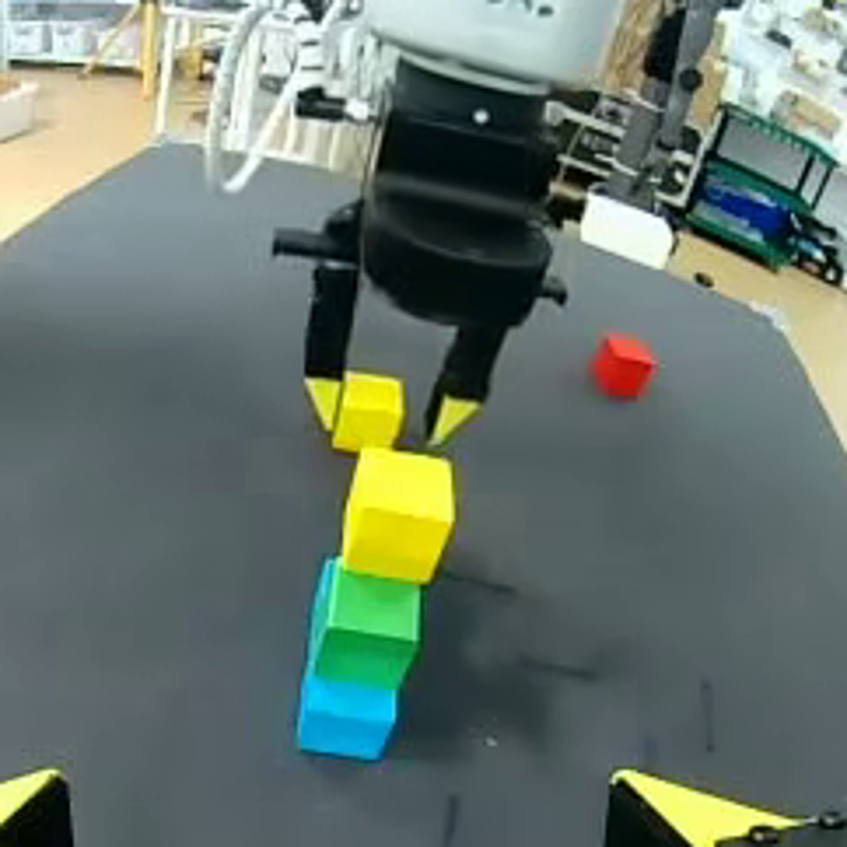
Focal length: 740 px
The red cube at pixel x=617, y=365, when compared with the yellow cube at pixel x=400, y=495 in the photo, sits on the right.
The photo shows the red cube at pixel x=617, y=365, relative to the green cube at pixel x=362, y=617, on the right.
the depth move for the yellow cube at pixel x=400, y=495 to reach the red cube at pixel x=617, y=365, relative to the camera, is farther
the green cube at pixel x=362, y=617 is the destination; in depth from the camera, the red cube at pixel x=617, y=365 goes closer
